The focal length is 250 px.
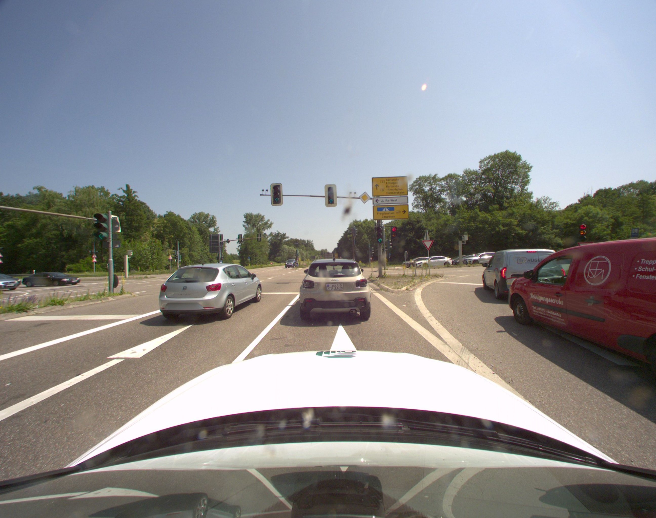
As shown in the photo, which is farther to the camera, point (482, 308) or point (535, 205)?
point (535, 205)

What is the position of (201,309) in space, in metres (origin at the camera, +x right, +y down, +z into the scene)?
(-3.07, 1.20, 5.74)

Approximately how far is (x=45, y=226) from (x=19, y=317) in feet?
266

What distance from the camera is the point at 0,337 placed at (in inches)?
193

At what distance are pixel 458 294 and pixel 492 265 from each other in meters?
1.91

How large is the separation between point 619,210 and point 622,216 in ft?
9.40

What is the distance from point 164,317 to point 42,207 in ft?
288

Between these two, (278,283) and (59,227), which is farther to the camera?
(59,227)

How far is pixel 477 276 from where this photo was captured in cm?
1693

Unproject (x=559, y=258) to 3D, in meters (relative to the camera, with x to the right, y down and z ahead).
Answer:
(4.48, 0.02, 4.85)

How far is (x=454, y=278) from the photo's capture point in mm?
16391

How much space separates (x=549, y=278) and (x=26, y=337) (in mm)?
10773

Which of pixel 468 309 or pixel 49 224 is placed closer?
pixel 468 309

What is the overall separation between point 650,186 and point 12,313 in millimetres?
128844

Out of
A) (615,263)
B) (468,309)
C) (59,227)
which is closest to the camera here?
(615,263)

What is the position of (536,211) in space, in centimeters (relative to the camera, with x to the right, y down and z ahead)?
(3825, -862, 4612)

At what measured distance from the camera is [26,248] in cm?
5841

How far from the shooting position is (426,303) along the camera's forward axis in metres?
8.18

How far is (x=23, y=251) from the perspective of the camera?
200ft

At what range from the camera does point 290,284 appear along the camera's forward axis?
15251 mm

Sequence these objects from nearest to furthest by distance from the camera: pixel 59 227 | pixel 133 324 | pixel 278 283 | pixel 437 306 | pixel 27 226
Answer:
pixel 133 324
pixel 437 306
pixel 278 283
pixel 27 226
pixel 59 227

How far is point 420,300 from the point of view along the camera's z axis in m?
8.66

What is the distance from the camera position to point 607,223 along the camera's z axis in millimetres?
44562
